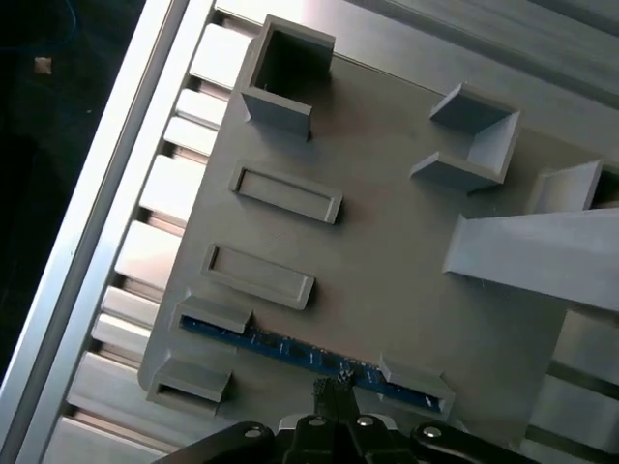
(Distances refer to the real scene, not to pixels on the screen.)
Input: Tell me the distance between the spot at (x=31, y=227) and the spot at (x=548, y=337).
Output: Looks like 47.2 inches.
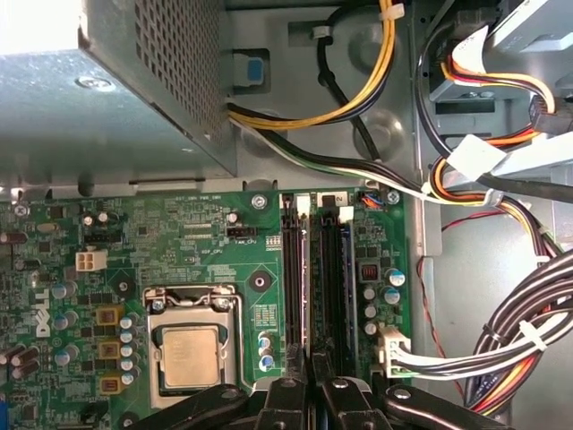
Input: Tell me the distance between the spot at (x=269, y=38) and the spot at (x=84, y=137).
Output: Looks like 5.6 inches.
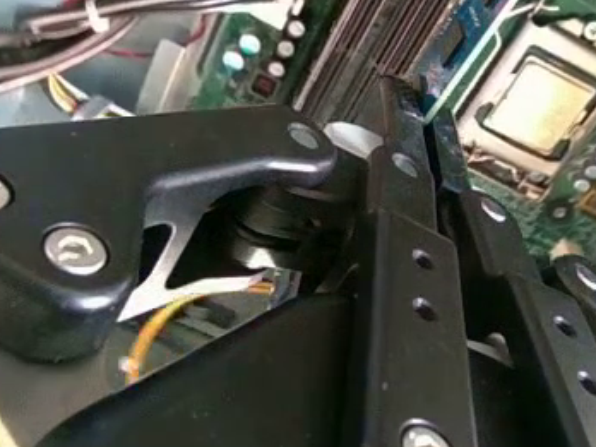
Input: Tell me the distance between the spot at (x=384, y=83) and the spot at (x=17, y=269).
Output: Looks like 4.3 inches.
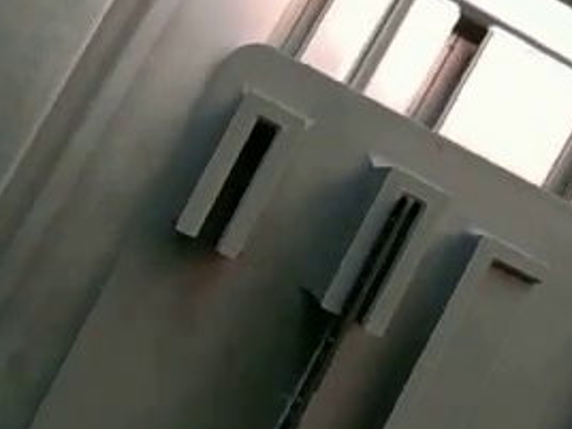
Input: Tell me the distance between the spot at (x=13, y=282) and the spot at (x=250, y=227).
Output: Looks like 2.5 inches.
